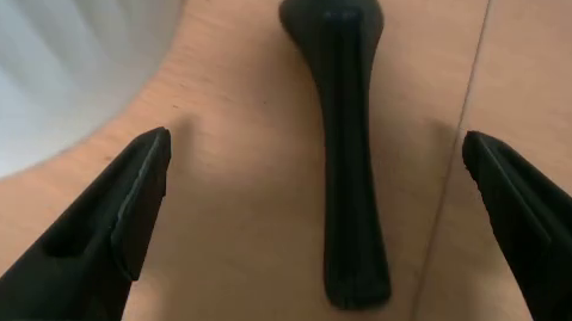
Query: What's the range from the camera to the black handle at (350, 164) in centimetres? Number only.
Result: 17.0
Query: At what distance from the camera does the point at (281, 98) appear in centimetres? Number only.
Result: 19.9
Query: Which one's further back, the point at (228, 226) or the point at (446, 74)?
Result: point at (446, 74)
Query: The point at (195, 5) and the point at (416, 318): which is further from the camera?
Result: point at (195, 5)
